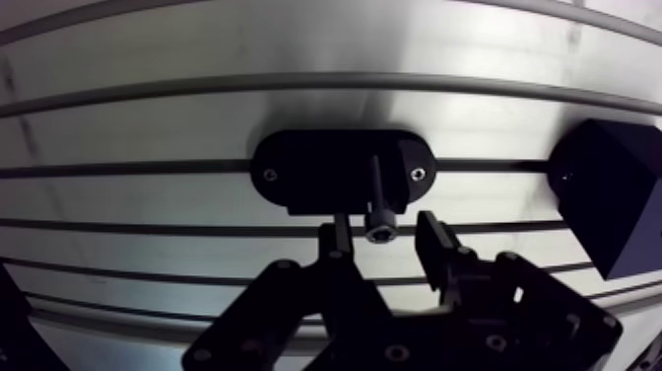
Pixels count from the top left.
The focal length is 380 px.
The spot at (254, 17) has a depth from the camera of 168 millimetres.
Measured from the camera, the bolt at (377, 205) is 177 millimetres away.
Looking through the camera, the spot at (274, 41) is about 175 millimetres away.
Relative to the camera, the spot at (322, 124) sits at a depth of 201 millimetres.
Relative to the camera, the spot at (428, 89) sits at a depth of 190 millimetres.
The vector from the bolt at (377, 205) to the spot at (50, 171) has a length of 226 millimetres.
